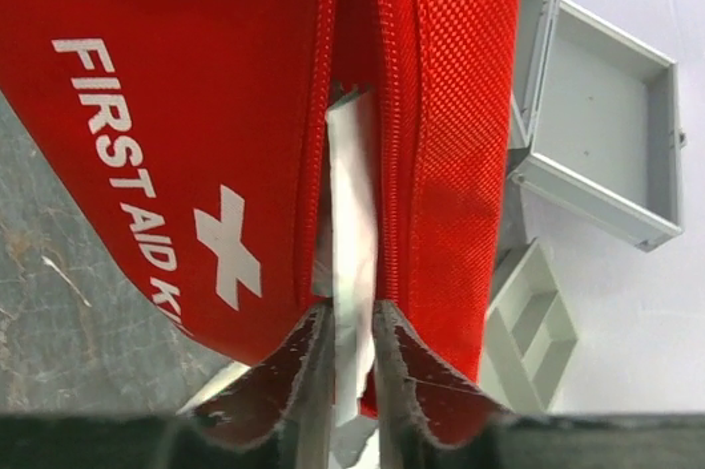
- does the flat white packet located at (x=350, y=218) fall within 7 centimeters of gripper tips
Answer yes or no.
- Yes.
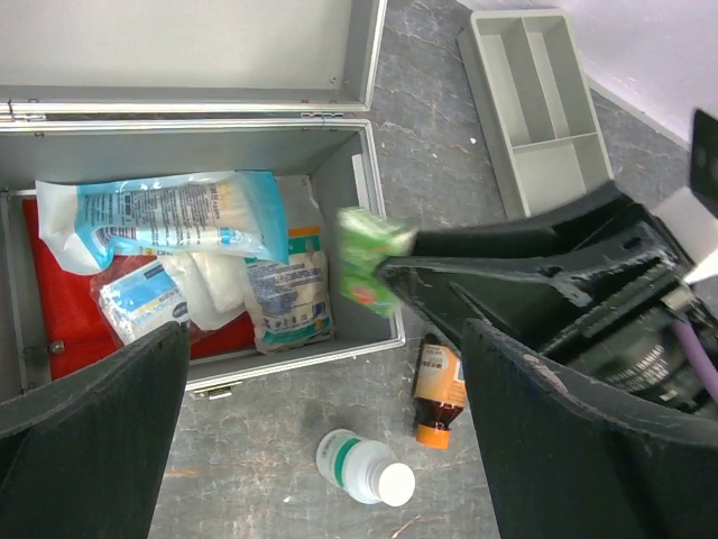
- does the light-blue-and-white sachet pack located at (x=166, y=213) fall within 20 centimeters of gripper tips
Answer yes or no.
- No.
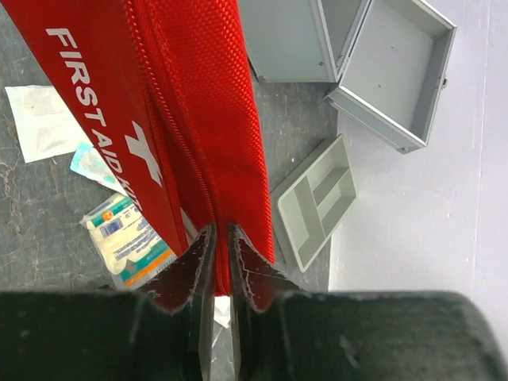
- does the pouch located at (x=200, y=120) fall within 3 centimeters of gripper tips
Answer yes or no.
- No.
